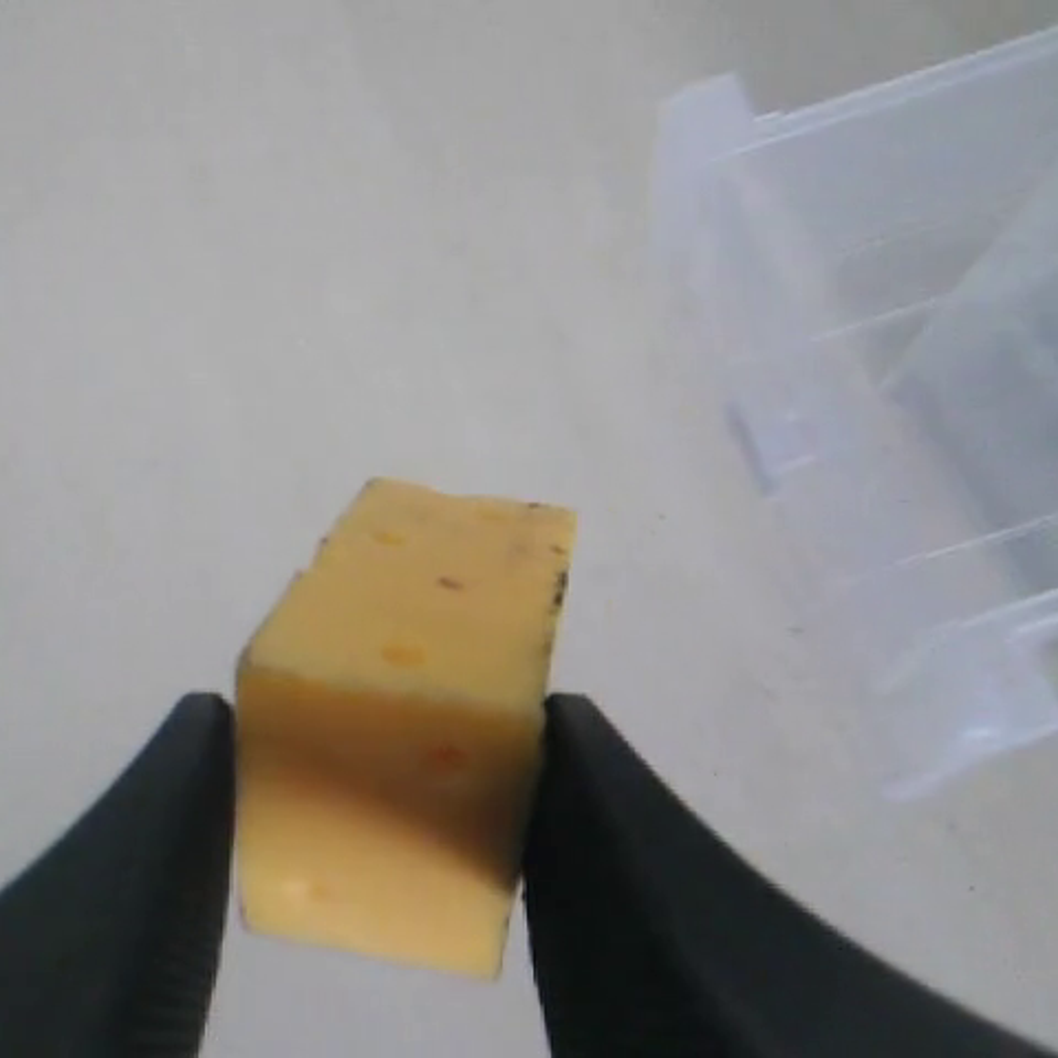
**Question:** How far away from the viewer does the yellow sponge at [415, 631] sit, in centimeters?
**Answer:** 11.9 cm

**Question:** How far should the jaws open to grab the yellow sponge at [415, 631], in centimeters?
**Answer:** 3.1 cm

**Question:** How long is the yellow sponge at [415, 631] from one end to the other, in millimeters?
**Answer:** 62 mm

